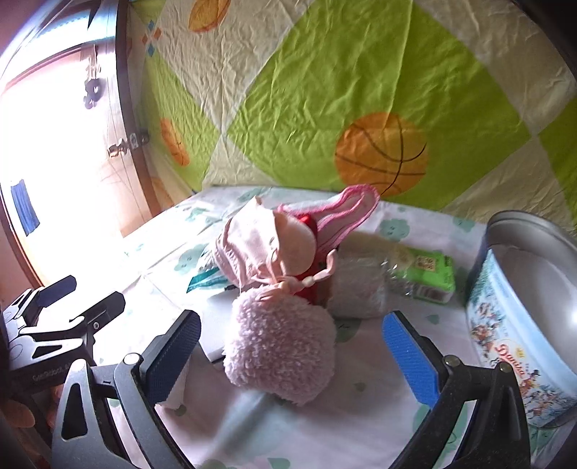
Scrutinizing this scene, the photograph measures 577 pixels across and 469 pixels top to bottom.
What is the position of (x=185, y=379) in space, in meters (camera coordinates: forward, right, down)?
(0.144, -0.087, 0.108)

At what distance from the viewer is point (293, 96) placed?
293mm

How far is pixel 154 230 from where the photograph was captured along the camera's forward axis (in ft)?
1.30

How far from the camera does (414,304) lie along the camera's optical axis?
18.2 centimetres

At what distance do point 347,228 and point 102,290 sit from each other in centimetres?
36.0

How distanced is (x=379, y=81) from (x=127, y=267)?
471 mm

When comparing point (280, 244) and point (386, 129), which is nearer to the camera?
point (280, 244)

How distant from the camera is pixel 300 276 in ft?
0.54

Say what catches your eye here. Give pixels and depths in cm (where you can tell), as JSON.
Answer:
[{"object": "round metal cookie tin", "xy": [523, 325]}, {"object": "fluffy pink pouch", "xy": [280, 355], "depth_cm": 12.0}, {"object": "green packet", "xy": [429, 274], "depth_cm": 17.5}]

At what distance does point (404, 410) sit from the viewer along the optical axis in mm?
106

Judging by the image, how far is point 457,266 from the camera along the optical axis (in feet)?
0.69

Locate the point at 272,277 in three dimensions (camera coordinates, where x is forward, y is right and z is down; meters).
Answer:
(0.159, -0.013, 0.021)

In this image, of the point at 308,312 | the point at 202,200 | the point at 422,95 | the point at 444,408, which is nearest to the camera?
the point at 444,408

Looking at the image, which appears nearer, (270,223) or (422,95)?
(270,223)

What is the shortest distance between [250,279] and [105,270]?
33.0cm

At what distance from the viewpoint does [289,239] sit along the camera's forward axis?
16.2cm

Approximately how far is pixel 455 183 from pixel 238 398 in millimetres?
381

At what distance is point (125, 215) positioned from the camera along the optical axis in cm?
86.3
